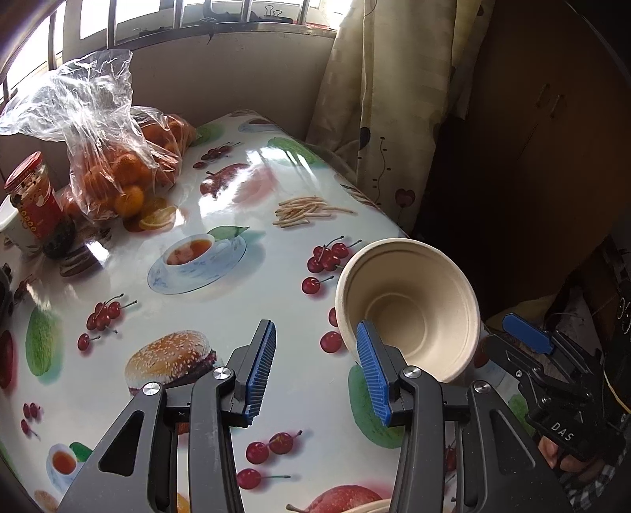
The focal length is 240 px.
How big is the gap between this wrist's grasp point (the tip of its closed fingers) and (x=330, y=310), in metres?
0.092

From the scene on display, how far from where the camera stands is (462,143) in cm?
64.6

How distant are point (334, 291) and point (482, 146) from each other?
77.5 centimetres

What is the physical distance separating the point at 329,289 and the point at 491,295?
865mm

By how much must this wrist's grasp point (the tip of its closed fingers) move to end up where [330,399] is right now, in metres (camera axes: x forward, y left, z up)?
(0.045, -0.014, -0.076)

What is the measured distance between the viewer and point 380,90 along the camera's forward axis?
0.326 metres

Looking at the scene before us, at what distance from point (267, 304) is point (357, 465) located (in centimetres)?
16.5

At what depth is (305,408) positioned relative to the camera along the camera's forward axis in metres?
0.169

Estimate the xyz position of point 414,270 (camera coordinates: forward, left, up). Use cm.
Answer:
(21.8, -9.6, -0.6)

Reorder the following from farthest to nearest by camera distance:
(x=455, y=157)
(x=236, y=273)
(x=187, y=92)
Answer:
(x=455, y=157)
(x=187, y=92)
(x=236, y=273)

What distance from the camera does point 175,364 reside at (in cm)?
16.7

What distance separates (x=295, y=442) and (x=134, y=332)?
17.0 cm

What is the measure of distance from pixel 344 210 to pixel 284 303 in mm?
140

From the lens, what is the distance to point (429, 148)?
380 millimetres

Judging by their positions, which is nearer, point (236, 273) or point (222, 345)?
point (222, 345)

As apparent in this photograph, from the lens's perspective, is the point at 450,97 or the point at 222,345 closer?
the point at 222,345

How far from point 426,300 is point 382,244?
78 mm

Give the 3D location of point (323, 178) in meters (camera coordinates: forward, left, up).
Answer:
(0.320, -0.014, 0.118)

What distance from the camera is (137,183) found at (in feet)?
0.732

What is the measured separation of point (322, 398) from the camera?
0.176m

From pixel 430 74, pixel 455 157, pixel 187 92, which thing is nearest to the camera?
pixel 430 74

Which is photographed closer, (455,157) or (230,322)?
(230,322)

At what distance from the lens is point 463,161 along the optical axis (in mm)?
672

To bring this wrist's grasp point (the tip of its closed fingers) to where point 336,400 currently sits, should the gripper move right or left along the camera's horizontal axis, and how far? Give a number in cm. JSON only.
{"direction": "right", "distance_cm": 1.9}

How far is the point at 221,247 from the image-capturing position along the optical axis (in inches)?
9.52

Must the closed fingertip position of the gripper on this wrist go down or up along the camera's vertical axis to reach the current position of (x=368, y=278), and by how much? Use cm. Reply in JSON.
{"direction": "up", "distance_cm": 2.3}

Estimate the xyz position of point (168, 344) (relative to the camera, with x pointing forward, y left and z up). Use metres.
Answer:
(0.175, 0.126, -0.069)
